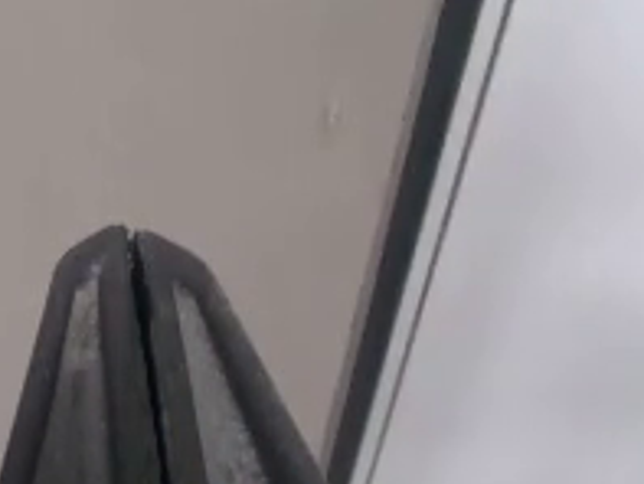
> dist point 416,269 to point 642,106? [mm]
91 mm
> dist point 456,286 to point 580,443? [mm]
138 mm
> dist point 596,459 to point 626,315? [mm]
97 mm
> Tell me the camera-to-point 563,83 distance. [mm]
382 mm
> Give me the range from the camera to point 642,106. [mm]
401 mm
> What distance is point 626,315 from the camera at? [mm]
475 mm
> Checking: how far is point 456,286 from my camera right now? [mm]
431 mm
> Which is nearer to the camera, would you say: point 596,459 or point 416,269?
point 416,269
